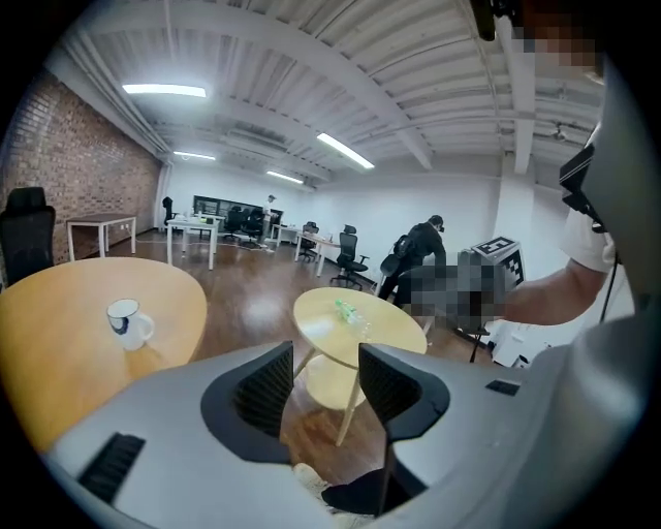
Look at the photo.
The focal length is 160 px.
Q: From where the camera stands, is the point at (278, 250) or the point at (221, 257) closer?
A: point at (221, 257)
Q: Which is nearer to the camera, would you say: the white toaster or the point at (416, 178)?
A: White toaster not visible.
Q: So how far away from us is the bottle in this picture (feet)? Just the number.
A: 1.9
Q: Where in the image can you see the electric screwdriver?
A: Electric screwdriver not found.
Q: Let me know the depth of the point at (331, 369). I need it in feet. Just the number.
A: 2.8
